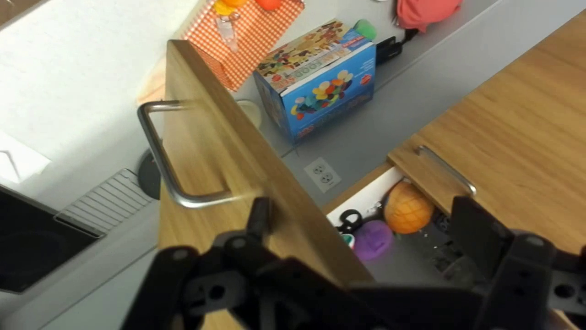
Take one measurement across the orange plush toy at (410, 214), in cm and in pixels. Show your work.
Physical span ≈ 8.2 cm
Endpoints: (388, 194), (423, 227)
Apparent span = √((423 - 388)² + (227 - 194)²) = 48 px
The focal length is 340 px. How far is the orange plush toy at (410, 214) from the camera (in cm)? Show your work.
Depth = focal length · physical span / apparent span = 340 · 8.2 / 48 = 58.1 cm
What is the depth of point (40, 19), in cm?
61.2
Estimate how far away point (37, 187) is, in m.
0.819
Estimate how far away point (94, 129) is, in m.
0.797
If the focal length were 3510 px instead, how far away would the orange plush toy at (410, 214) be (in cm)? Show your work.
Depth = focal length · physical span / apparent span = 3510 · 8.2 / 48 = 599.6 cm
